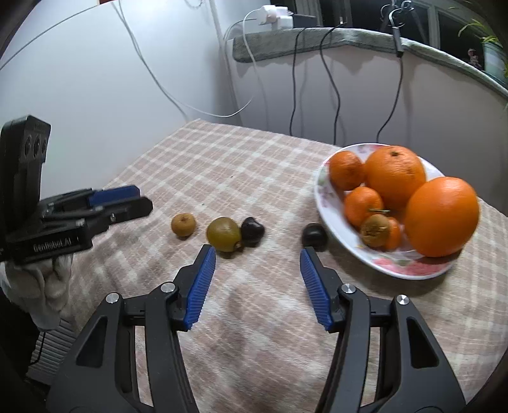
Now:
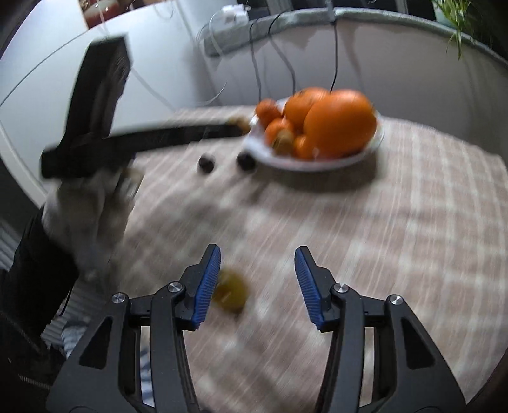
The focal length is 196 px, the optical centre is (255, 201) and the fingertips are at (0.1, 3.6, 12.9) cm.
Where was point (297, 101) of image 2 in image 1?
[389, 166]
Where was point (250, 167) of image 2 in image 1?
[318, 242]
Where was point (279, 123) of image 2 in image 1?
[367, 196]
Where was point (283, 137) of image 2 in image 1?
[381, 226]
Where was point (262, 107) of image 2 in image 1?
[342, 165]
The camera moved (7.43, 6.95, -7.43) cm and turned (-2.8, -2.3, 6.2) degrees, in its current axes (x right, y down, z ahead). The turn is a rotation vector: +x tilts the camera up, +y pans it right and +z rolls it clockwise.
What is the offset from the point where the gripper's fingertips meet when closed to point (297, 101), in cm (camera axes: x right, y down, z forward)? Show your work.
Same point in image 1: (389, 166)
Lens distortion: too large to triangulate
Depth by eye ~ 21.1 cm
Right of the camera ~ 5.0 cm
Down from the camera ~ -12.0 cm
Offset = (right, down, depth) - fingertips = (5.0, -12.0, 21.1) - (0.1, 3.6, 12.9) = (4.9, -15.6, 8.2) cm
Would the fingertips close on that exact spot? no
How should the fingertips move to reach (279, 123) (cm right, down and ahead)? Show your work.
Same point in image 1: (367, 196)
Lens distortion: too large to triangulate
Depth by eye ~ 21.8 cm
Right of the camera ~ 2.8 cm
Down from the camera ~ -9.1 cm
Offset = (right, down, depth) - fingertips = (2.8, -9.1, 21.8) - (0.1, 3.6, 12.9) = (2.7, -12.7, 8.9) cm
Would the fingertips close on that exact spot? no
